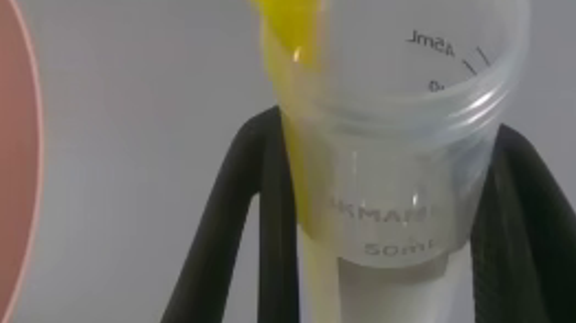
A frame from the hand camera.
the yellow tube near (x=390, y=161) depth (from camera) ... 10.3 cm.
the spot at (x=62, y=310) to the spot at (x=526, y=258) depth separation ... 29.4 cm.
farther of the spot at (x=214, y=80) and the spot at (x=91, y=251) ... The spot at (x=91, y=251).
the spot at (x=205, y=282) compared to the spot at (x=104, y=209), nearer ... The spot at (x=205, y=282).
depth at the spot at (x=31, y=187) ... 25.9 cm.
